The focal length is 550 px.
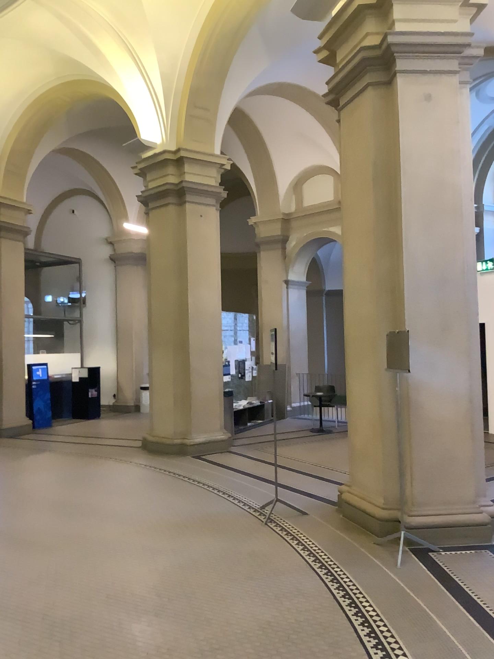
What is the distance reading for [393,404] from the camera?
4.64 meters

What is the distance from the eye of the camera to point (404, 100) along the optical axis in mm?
4703

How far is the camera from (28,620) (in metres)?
3.29

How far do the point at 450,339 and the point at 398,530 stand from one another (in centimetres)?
162

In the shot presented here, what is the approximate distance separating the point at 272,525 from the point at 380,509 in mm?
958

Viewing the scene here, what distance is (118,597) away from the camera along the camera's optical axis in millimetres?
3549

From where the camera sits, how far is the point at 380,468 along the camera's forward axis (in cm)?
481

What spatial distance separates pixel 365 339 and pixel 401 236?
96 cm

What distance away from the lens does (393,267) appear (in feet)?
15.4

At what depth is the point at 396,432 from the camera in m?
4.64

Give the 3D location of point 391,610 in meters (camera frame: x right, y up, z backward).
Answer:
(0.88, -1.74, -3.32)

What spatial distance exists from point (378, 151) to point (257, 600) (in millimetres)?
3717

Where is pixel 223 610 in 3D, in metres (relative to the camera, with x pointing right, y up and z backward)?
(-0.13, -1.76, -3.35)

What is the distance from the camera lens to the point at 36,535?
471 cm

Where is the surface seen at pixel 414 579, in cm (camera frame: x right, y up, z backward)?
(114, -174, -372)

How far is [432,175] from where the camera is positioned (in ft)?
15.4
